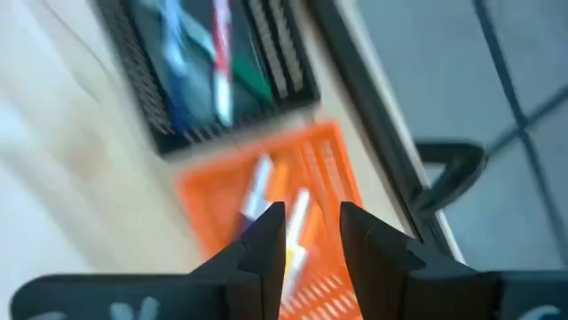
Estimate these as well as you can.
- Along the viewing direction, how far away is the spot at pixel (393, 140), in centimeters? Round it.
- 27 cm, roughly.
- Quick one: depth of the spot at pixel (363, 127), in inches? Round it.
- Depth: 11 in.
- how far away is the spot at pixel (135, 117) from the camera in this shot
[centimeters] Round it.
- I'd estimate 21 cm.
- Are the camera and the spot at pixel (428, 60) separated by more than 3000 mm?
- no
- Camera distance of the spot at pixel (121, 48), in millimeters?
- 172 mm.
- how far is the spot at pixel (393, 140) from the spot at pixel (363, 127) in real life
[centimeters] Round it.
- ~3 cm
